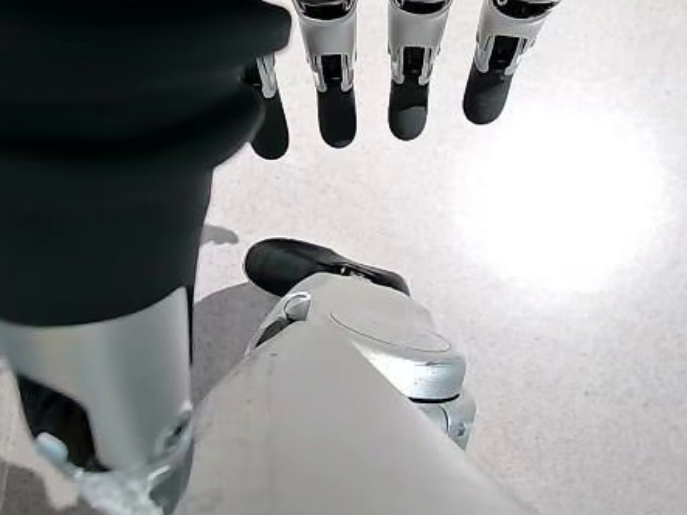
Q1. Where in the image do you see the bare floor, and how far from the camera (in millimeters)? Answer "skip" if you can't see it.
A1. (639, 177), 569 millimeters

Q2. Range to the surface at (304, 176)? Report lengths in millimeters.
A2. 595

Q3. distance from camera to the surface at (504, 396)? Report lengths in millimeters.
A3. 591

